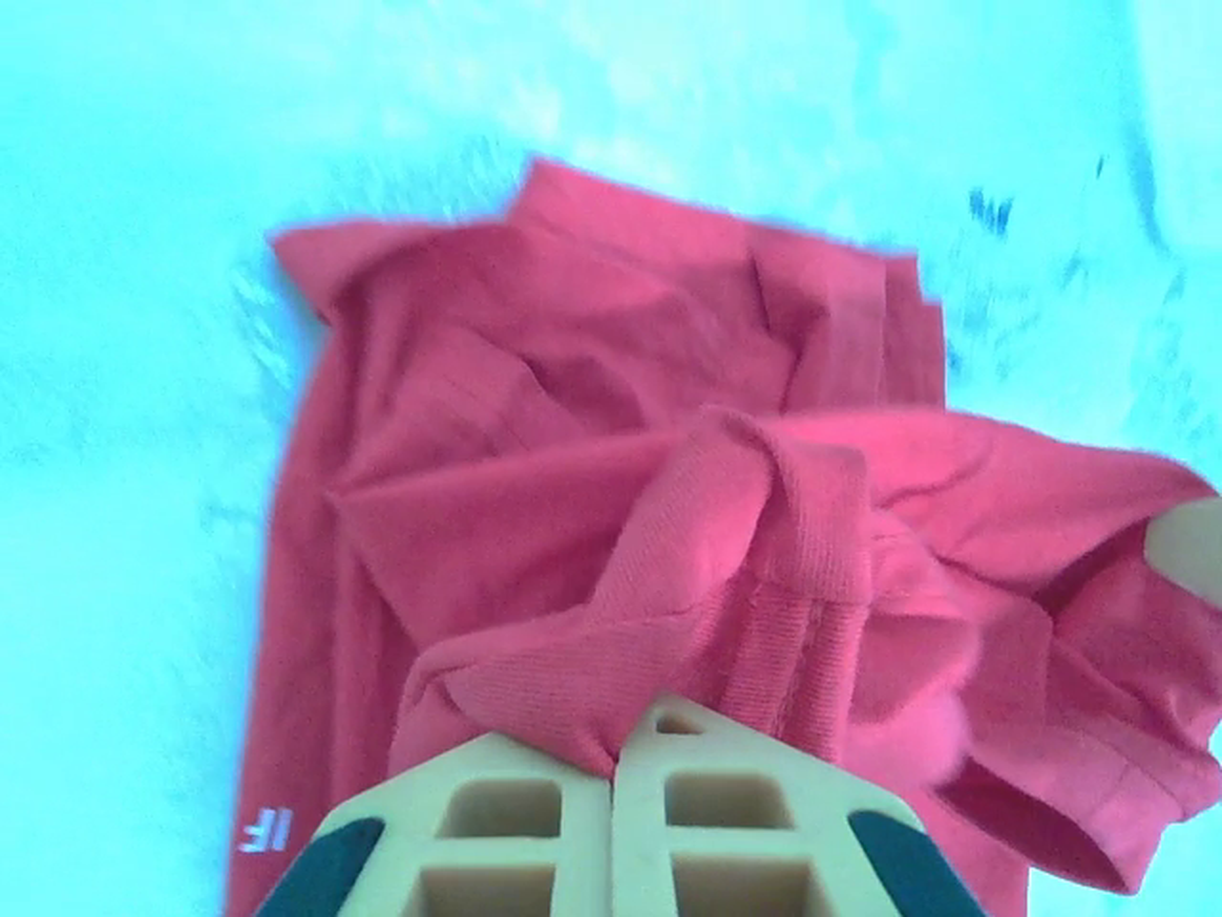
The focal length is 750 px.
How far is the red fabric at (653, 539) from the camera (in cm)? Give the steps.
True size ≈ 21.8 cm
Endpoints: (272, 539), (1140, 539)
Size in pixels = 1140 - 272 = 868 px
Depth = focal length · true size / size in pixels = 750 · 21.8 / 868 = 18.8 cm
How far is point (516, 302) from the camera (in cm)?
19.6
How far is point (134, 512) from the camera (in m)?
0.159
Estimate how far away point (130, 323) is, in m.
0.161
